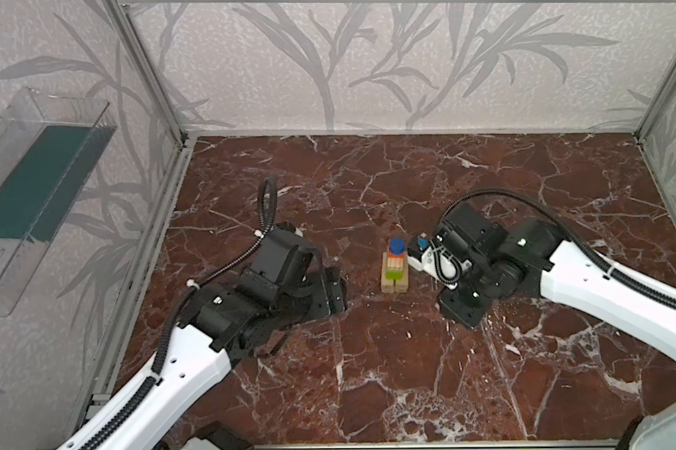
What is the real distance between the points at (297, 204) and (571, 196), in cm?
62.8
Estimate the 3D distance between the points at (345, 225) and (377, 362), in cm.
31.2
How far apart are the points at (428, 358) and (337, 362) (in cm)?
16.4
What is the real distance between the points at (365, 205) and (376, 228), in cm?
6.6
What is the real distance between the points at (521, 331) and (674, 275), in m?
0.352
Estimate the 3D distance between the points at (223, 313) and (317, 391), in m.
0.395
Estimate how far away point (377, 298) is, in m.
0.955
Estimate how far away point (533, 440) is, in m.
0.797
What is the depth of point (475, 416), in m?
0.820
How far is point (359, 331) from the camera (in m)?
0.917
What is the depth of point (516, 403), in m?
0.830
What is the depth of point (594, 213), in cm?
109.2
